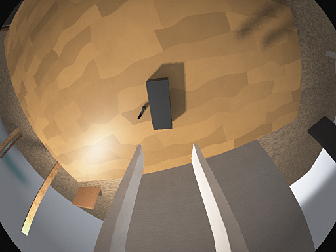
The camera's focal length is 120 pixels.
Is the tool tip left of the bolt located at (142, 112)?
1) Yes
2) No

2) No

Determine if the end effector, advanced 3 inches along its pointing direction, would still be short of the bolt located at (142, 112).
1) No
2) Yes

2) Yes

